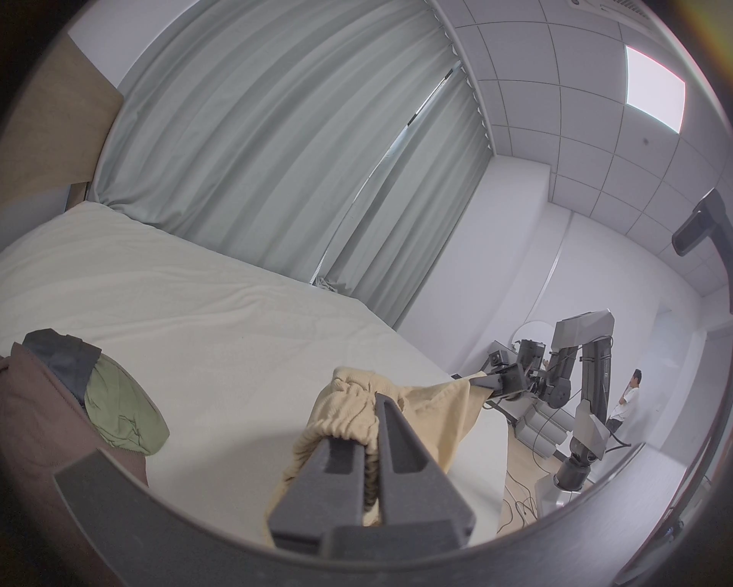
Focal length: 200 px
Q1. the depth at the spot at (216, 273)? Roughly is fine.
A1. 672mm

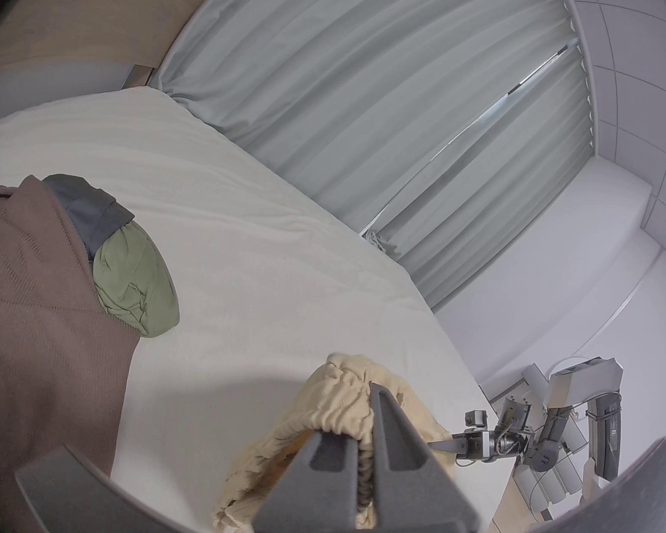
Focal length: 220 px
Q2. the depth at the spot at (481, 326)? Roughly is fine.
A2. 1798mm

